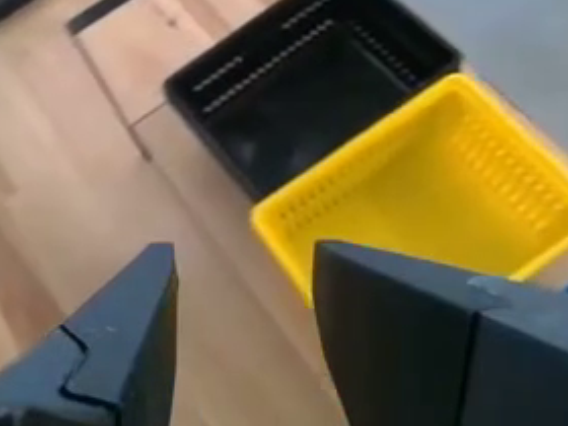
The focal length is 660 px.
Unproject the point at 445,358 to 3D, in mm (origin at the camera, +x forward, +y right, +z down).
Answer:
(72, 16, 15)

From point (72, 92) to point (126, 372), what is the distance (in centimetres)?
53.7

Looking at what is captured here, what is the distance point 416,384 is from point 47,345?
4.0 centimetres

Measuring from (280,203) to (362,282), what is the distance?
11.47 inches

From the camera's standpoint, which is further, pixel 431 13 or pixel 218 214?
pixel 431 13

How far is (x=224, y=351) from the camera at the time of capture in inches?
18.53

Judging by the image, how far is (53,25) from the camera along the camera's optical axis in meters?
0.586

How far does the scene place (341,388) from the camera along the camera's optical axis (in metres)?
0.097

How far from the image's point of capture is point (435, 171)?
44.8cm

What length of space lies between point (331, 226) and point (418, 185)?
0.066m

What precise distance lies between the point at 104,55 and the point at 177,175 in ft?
0.461

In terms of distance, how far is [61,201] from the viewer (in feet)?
1.697

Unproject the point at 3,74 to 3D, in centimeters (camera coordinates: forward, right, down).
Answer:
(56.7, -25.9, -12.7)

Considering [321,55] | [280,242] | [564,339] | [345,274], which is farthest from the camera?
[321,55]

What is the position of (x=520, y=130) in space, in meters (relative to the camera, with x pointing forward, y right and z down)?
(0.385, 0.129, -0.047)

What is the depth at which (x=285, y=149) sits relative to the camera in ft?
1.553

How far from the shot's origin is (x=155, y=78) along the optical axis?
0.553 meters

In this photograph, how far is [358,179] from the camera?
0.424 metres

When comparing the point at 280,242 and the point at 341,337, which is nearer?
the point at 341,337

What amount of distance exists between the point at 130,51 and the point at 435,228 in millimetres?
300

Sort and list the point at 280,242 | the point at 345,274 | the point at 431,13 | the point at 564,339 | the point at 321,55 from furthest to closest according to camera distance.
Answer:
the point at 431,13, the point at 321,55, the point at 280,242, the point at 345,274, the point at 564,339

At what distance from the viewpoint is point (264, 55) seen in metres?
0.461

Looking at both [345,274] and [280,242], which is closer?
[345,274]
